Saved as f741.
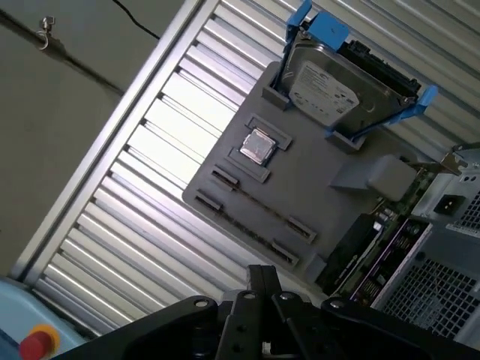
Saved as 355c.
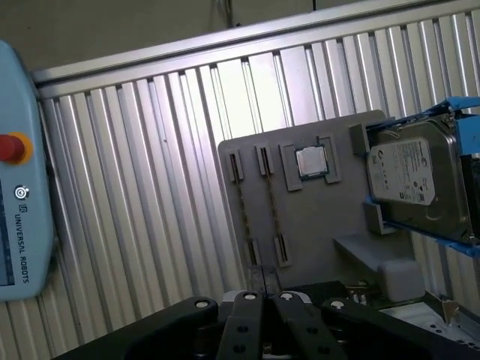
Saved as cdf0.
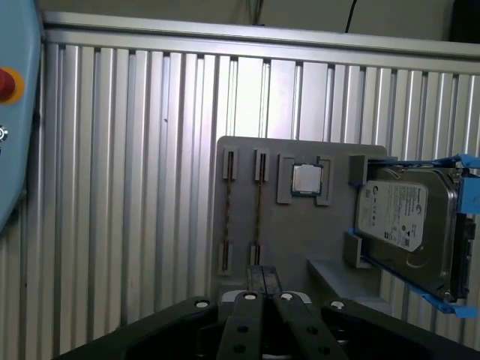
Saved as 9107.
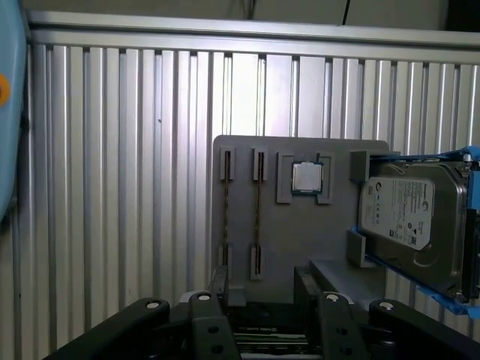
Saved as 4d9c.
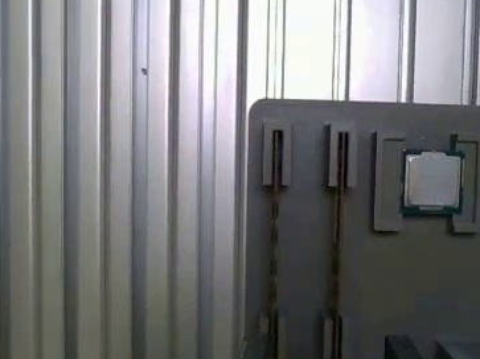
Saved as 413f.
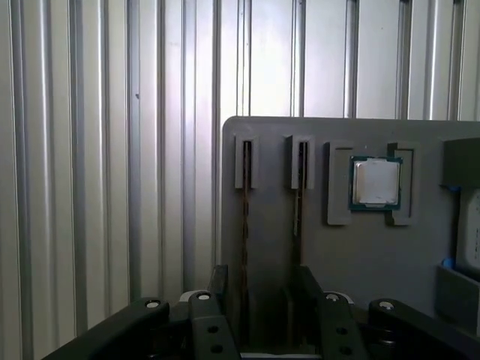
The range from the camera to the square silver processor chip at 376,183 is 20.1 centimeters.
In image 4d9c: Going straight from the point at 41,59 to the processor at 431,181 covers 23.5 centimeters.
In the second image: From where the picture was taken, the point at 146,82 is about 36.3 centimeters away.
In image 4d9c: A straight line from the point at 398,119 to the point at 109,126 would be 16.9 centimeters long.
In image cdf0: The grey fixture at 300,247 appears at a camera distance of 35.9 centimeters.
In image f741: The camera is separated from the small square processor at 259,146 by 35.0 centimeters.
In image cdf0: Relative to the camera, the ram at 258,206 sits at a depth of 35.0 centimeters.
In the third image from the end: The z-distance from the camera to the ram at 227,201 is 33.9 centimeters.
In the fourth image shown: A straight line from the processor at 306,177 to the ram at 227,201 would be 9.3 centimeters long.
